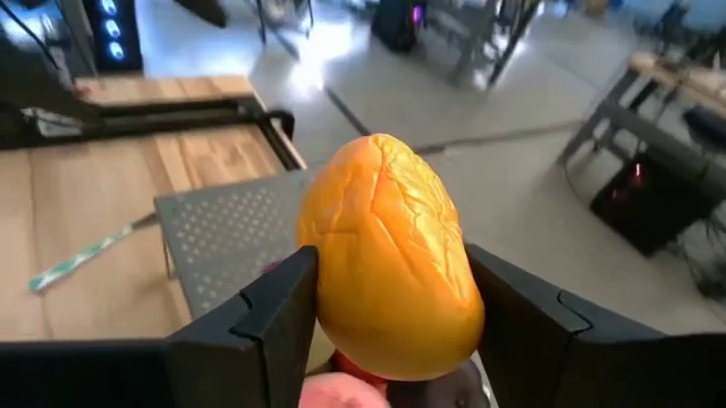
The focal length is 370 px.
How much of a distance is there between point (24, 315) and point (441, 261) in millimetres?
489

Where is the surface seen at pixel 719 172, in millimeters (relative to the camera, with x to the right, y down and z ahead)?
(1927, -155, 1967)

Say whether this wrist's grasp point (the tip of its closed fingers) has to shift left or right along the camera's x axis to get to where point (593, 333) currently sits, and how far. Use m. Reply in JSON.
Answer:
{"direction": "right", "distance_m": 0.026}

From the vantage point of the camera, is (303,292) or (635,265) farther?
(635,265)

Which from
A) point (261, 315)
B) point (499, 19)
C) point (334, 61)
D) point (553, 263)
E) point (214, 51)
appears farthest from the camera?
point (499, 19)

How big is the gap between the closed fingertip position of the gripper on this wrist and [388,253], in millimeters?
22

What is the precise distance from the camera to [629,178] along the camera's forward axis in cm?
221.5

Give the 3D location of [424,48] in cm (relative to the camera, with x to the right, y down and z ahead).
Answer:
(64.4, -155.2, 372.1)

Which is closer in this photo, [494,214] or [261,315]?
[261,315]

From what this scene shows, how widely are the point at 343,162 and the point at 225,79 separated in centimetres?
79.0

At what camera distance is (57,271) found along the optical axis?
420 millimetres

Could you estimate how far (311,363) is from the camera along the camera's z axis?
197mm

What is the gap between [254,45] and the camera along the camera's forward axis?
2837mm

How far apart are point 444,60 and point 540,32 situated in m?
2.02

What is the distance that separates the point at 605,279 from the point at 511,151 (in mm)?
1101

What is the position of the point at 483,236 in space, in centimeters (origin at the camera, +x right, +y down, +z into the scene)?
(66.0, 18.5, 198.7)

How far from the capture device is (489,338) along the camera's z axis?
3.36 inches

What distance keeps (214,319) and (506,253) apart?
2.05 meters

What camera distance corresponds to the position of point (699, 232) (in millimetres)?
2252

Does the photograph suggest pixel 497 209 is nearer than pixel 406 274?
No

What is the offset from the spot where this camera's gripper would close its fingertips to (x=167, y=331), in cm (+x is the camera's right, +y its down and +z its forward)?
(-22.8, 12.8, 30.4)

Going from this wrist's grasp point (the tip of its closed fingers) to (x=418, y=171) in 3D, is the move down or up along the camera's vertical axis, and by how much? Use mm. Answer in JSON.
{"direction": "up", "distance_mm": 28}

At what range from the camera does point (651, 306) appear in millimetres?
1942

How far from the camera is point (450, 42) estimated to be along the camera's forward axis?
3421 mm

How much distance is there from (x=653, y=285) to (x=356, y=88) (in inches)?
88.87

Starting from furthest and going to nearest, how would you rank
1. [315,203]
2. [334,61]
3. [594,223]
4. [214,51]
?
[334,61] > [214,51] > [594,223] > [315,203]

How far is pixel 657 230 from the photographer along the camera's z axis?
2133 millimetres
